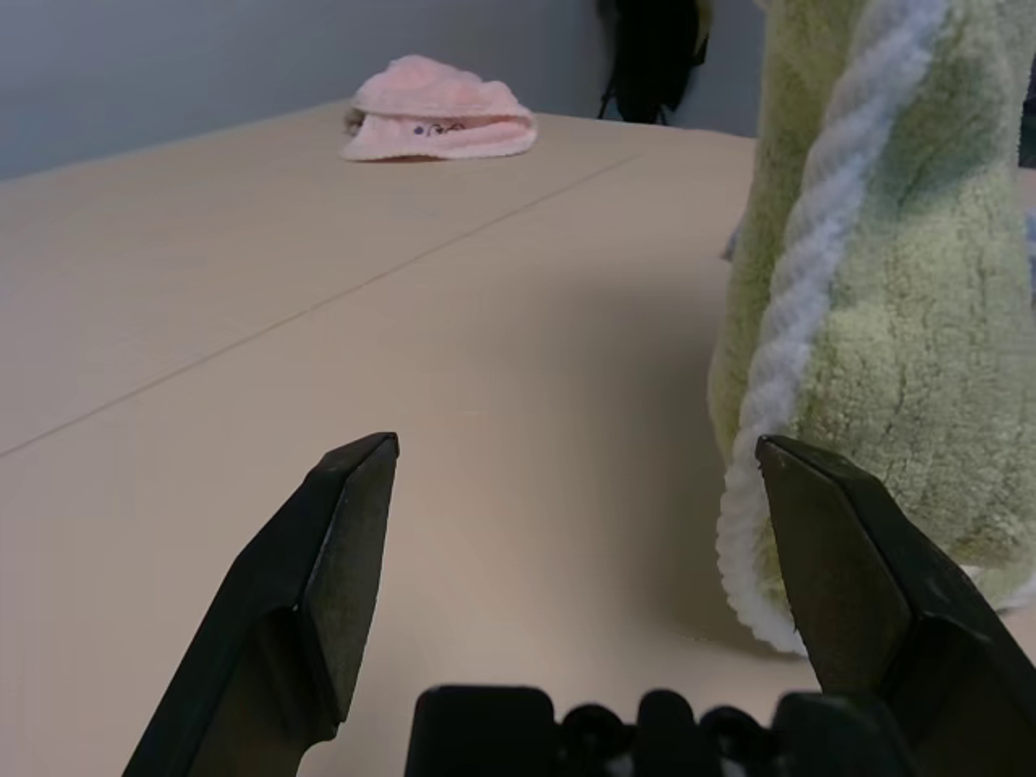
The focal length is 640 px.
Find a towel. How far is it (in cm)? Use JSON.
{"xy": [879, 332], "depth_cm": 13.5}
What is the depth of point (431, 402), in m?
0.315
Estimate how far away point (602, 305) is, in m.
0.397
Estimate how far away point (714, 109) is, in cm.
223.9
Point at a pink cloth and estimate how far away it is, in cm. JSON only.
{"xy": [418, 109], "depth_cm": 75.6}
